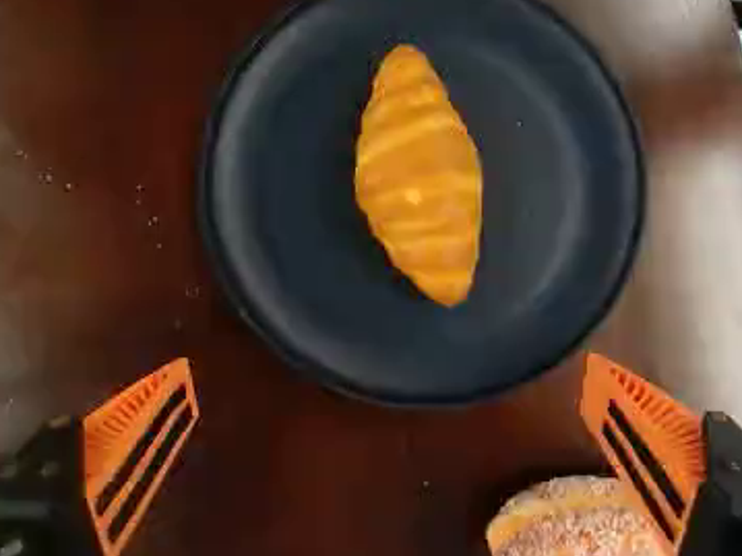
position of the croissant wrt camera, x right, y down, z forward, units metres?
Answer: 0.017, -0.046, 0.251
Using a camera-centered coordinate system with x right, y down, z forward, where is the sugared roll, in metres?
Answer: 0.097, 0.137, 0.238
